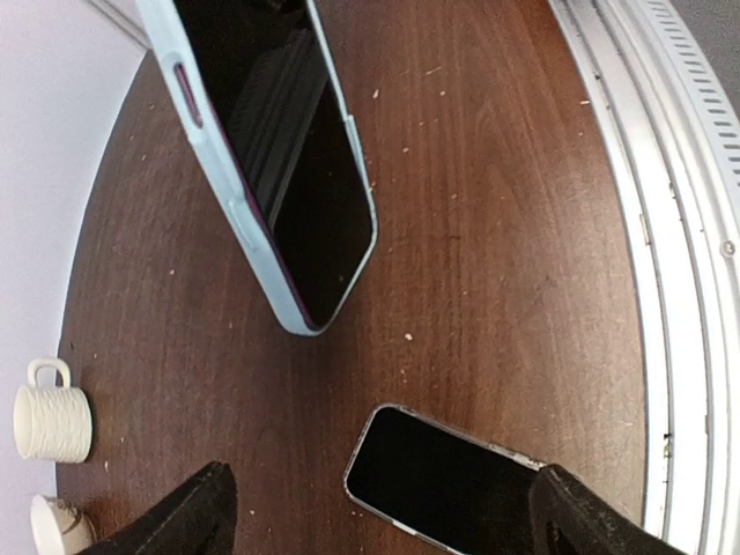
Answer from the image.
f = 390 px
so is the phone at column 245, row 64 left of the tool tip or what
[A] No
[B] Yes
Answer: [B]
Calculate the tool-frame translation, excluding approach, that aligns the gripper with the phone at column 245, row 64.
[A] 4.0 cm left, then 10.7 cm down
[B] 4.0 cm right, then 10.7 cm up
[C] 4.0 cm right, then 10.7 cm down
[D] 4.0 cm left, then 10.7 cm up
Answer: [D]
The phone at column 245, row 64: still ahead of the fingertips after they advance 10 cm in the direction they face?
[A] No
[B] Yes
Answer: [A]
